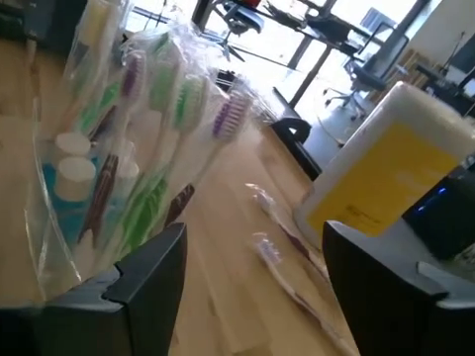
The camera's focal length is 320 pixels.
Compute the lateral displacement of the station at pixel (104,168) from the center of the fingertips.
[A] right by 9.0 centimeters
[B] left by 9.0 centimeters
B
What advance is still needed to bring the fingertips level with the station at pixel (104,168)?
[A] 14.4 centimeters
[B] 9.5 centimeters
B
